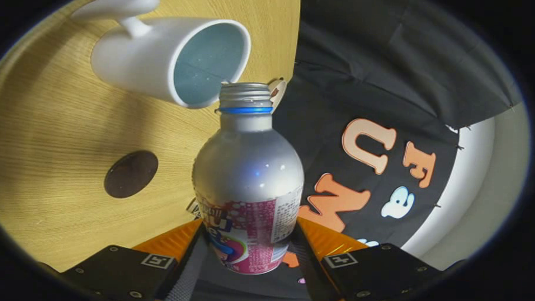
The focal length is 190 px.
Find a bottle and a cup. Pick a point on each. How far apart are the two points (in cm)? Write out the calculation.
Bottle: pixel (248, 176), depth: about 8.8 cm
Cup: pixel (165, 57), depth: about 6.9 cm
Difference in the image plane: about 7.2 cm
Depth difference = 8.8 - 6.9 = 1.9 cm
Distance = sqrt(difference in the image plane^2 + depth difference^2) = sqrt(7.2^2 + 1.9^2) = 7.4 cm
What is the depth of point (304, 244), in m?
0.10
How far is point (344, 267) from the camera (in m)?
0.06
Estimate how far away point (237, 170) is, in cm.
8.9
